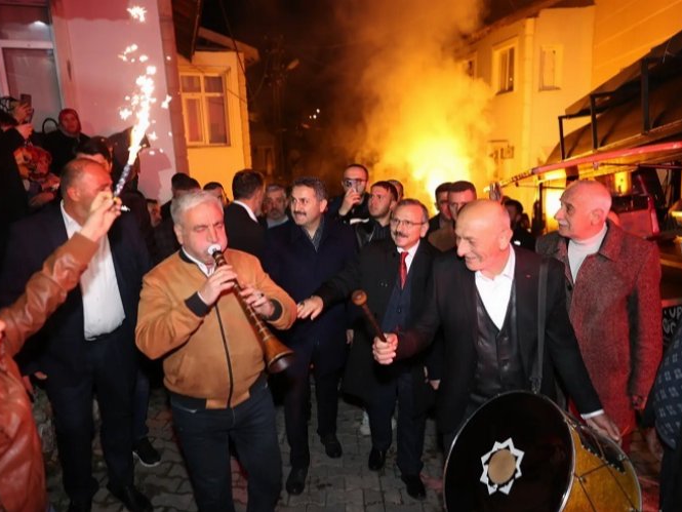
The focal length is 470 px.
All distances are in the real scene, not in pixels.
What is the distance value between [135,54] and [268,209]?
4113 millimetres

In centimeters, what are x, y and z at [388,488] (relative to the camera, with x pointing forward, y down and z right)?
(458, 225, 46)

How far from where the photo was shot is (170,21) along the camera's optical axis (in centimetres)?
854

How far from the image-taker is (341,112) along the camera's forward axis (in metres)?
34.7

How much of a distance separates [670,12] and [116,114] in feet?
45.4

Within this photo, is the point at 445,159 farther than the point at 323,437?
Yes

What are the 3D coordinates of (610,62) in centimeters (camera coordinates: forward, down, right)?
(1708, -701, 975)

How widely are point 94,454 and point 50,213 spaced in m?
3.03

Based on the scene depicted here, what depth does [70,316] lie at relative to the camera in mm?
3798

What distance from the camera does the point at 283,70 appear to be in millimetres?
22729

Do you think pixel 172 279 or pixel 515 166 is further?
pixel 515 166

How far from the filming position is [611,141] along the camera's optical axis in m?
8.22

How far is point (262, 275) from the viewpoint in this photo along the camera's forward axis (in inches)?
143

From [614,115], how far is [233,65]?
14.2m

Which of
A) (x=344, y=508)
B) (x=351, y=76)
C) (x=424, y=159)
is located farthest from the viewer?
(x=351, y=76)

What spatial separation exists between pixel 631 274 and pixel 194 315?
3.37m

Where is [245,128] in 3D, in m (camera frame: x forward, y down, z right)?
(19.11, -5.12, -3.84)

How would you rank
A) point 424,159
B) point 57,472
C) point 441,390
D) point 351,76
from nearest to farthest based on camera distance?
point 441,390, point 57,472, point 424,159, point 351,76

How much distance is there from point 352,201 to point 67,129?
4864 mm

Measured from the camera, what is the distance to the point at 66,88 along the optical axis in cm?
823

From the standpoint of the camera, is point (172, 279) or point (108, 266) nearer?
point (172, 279)

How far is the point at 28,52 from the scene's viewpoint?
8.26 m

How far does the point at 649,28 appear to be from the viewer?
13.6m
